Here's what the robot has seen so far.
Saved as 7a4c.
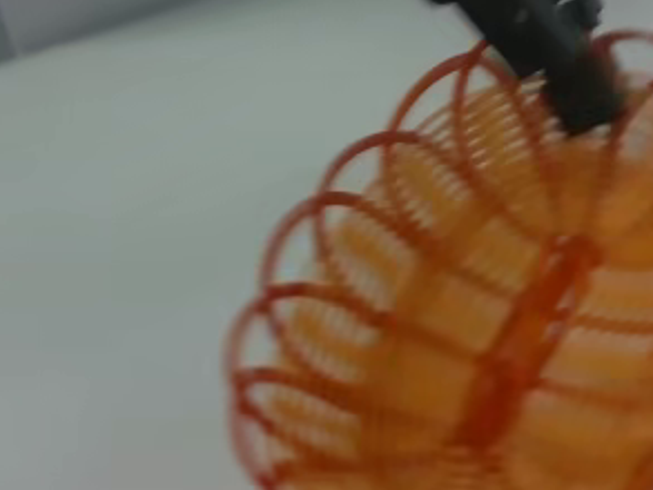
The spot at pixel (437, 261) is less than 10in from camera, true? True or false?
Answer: False.
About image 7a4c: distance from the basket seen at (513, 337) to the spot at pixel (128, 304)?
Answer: It's about 7.0in.
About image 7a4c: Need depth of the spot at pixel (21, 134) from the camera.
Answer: Maybe 27.9in.
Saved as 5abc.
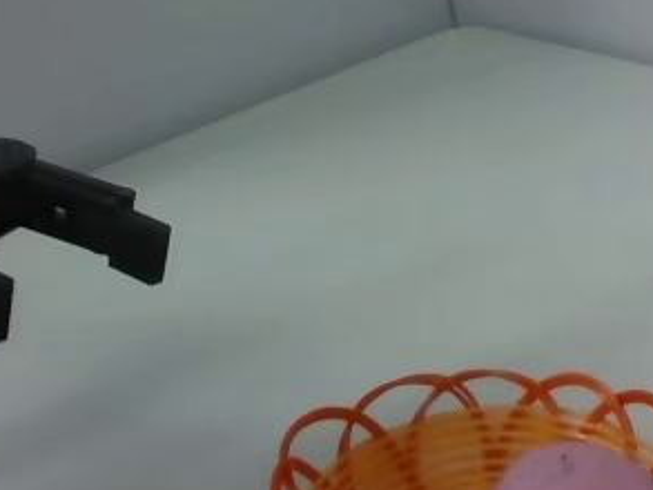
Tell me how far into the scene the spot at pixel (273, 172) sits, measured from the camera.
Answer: Close to 30.8in.
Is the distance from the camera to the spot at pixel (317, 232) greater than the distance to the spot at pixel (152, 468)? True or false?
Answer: True.
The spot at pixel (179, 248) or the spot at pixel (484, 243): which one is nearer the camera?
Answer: That's the spot at pixel (484, 243).
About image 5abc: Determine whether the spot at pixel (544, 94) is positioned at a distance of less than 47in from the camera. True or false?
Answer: True.
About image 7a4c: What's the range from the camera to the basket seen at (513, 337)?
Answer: 15.5in or so.
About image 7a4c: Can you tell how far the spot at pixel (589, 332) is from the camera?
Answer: The camera is 15.6in from the spot at pixel (589, 332).
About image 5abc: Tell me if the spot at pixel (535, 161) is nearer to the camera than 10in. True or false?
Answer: False.
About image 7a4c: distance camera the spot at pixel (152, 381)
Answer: Looks like 18.3in.
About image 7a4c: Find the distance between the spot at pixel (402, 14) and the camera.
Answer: The camera is 29.0in from the spot at pixel (402, 14).
